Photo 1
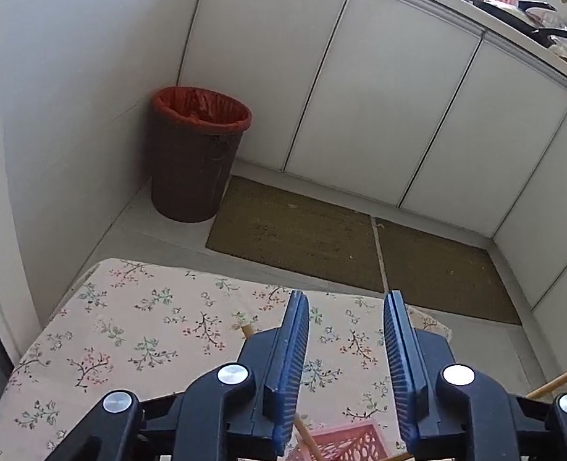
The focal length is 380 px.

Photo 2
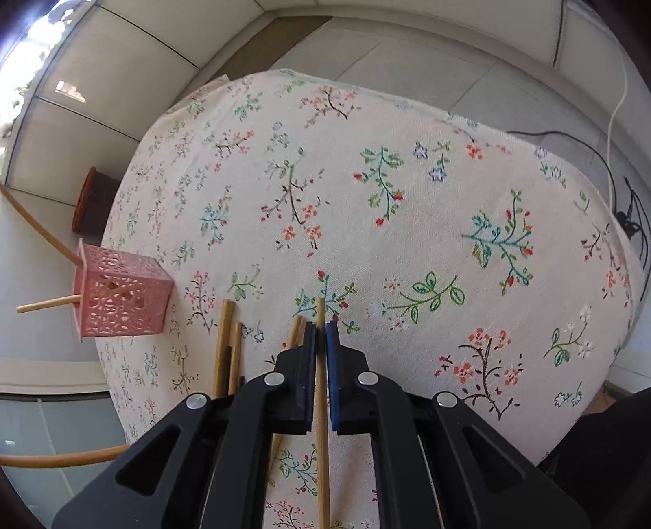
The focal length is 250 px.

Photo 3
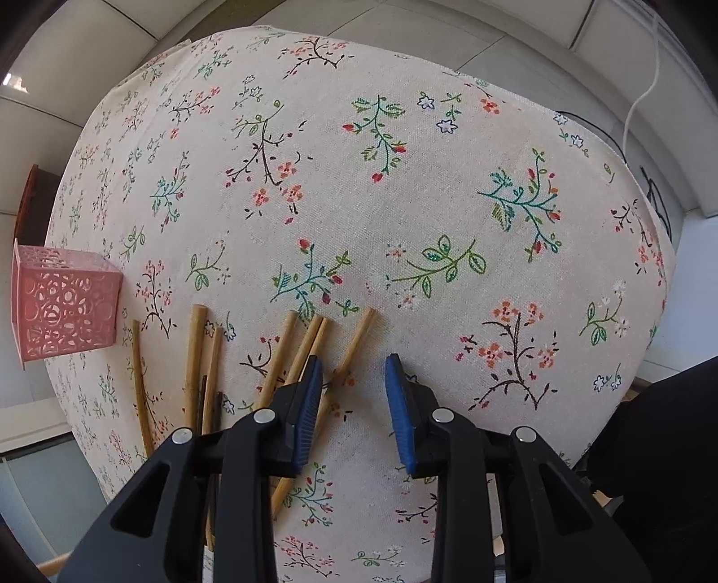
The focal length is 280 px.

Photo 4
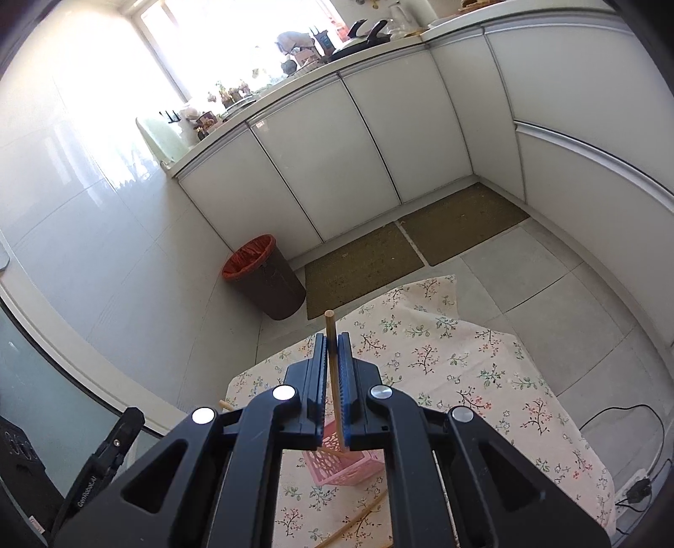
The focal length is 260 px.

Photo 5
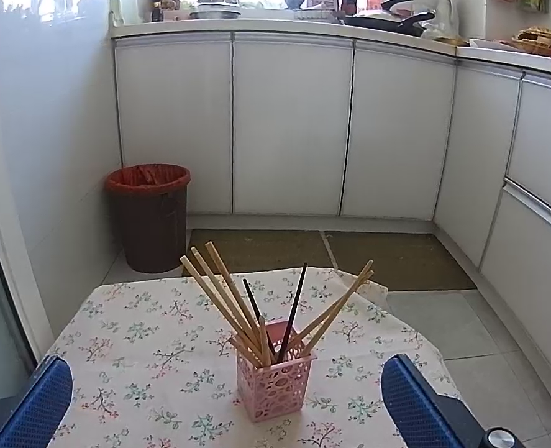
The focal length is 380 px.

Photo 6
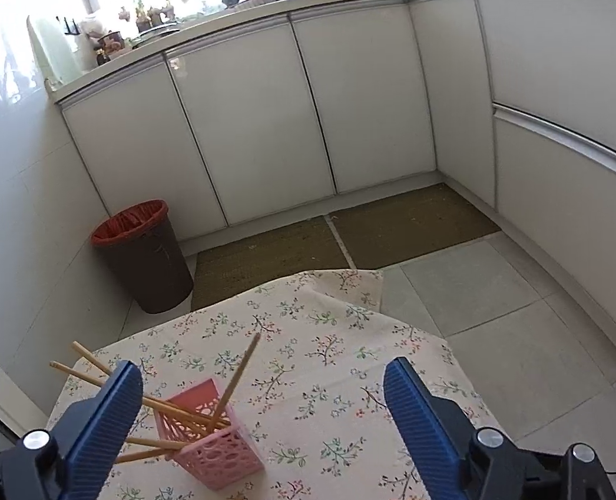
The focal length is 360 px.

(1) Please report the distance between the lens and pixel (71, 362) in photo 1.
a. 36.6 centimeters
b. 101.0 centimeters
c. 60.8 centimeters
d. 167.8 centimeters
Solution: a. 36.6 centimeters
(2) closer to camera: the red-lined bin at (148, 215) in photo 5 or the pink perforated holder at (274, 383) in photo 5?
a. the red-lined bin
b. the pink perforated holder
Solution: b. the pink perforated holder
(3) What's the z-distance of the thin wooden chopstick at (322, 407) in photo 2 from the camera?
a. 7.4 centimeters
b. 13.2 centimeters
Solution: b. 13.2 centimeters
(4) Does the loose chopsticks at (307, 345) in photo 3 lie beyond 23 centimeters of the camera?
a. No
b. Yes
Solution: a. No
